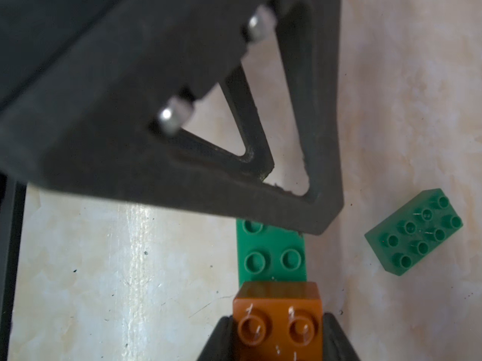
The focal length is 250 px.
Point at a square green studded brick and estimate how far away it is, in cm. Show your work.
Location: (412, 233)
Edges: (378, 258), (450, 204)
Span in pixels = √((450 - 378)² + (258 - 204)²) = 90 px
Actual span ≈ 6.5 cm
Distance = focal length · actual span / span in pixels = 250 · 6.5 / 90 = 18.1 cm
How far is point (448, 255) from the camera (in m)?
0.210
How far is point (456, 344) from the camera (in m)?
0.201
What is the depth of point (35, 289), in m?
0.175
